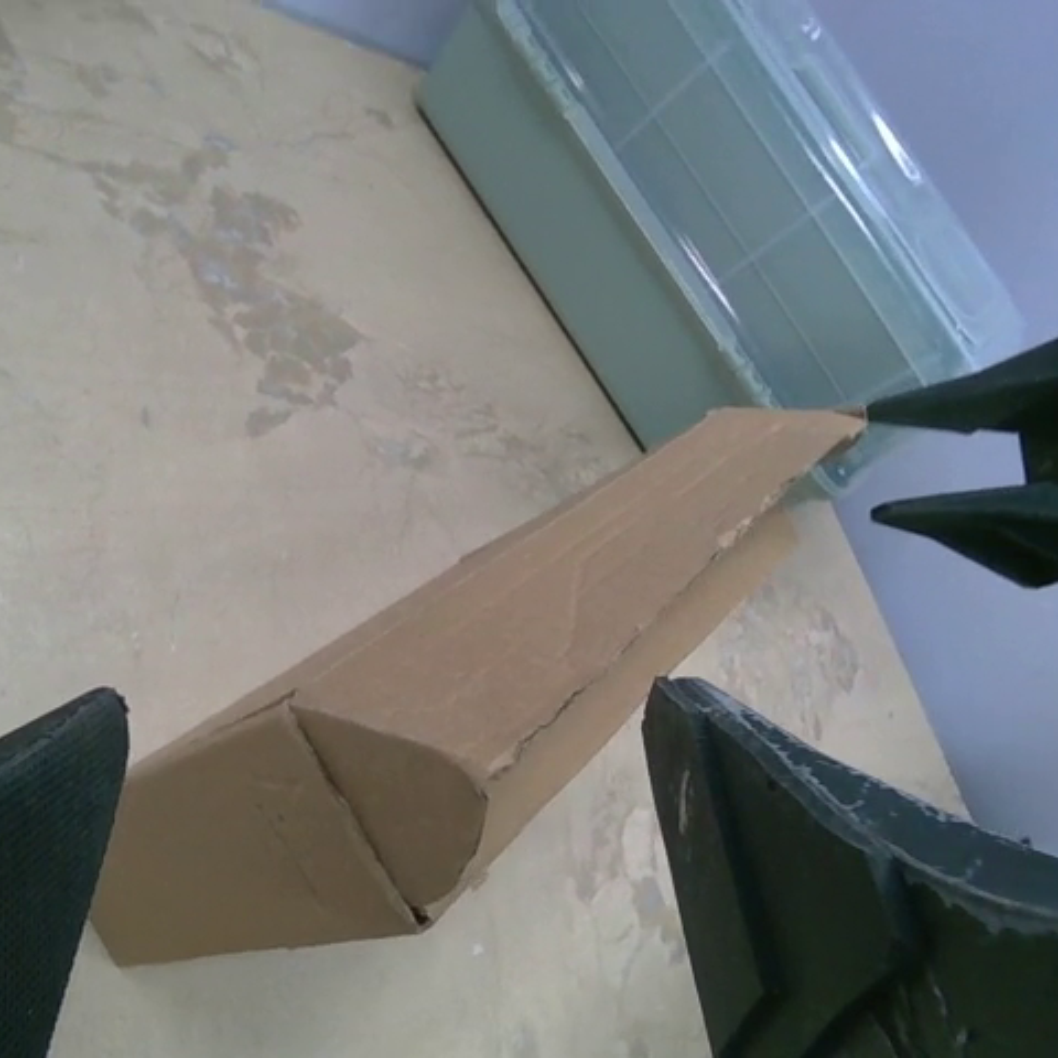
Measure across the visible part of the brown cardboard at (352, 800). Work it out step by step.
Actual size ~ 30.5 cm
Edge pixels: (113, 952), (787, 525)
Apparent size = sqrt((787 - 113)**2 + (952 - 525)**2) = 798 px
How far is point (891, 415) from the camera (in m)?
0.379
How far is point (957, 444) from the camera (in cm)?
81.1
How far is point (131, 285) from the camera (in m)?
0.472
